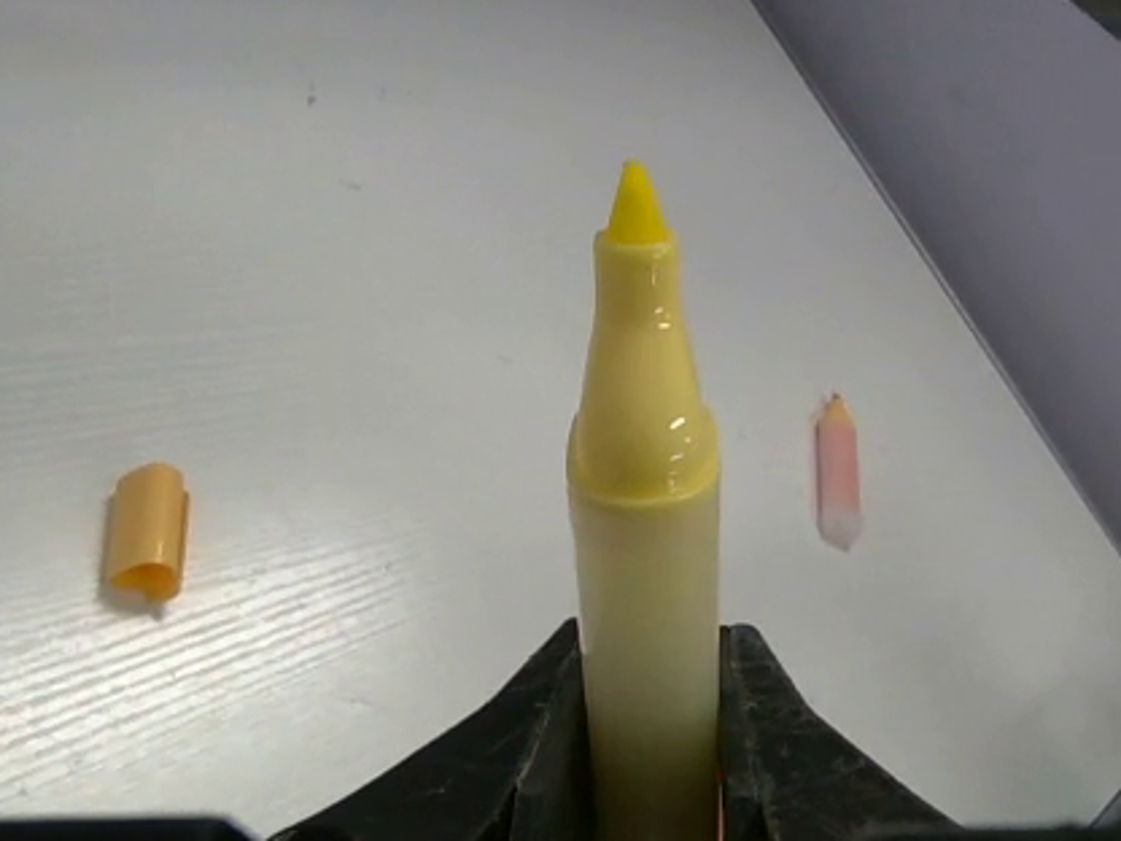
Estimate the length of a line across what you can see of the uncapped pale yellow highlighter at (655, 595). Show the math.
Real size ~ 1.4 cm
Edges: (580, 595), (718, 595)
Apparent size = 718 - 580 = 138 px
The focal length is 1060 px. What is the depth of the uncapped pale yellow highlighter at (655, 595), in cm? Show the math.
Distance = focal length * real size / apparent size = 1060 * 1.4 / 138 = 10.8 cm
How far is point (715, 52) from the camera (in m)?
0.761
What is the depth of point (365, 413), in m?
0.430
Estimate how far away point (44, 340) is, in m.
0.362
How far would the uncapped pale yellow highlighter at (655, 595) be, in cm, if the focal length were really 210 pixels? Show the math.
Distance = focal length * real size / apparent size = 210 * 1.4 / 138 = 2.1 cm
